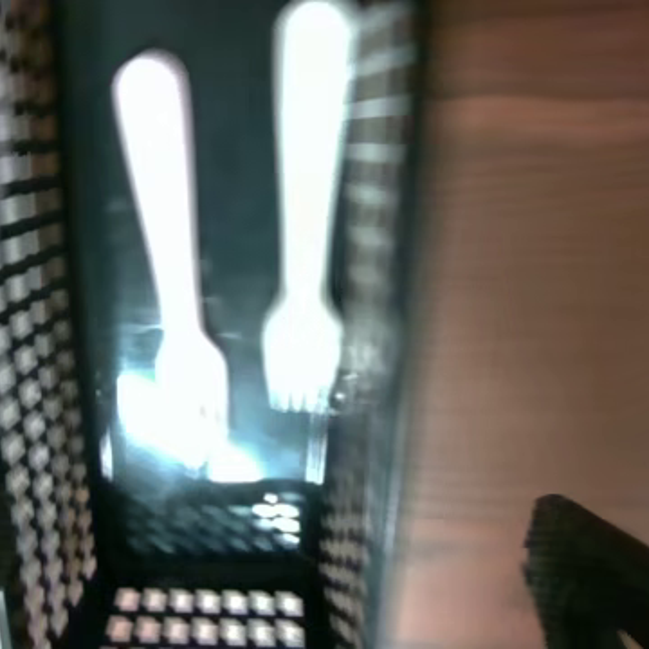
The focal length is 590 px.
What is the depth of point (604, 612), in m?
0.077
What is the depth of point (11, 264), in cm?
18.1
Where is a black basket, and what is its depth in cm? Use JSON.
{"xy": [164, 565], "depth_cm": 27.5}
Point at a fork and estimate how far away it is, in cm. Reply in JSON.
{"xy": [152, 89], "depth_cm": 21.0}
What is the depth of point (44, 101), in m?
0.196
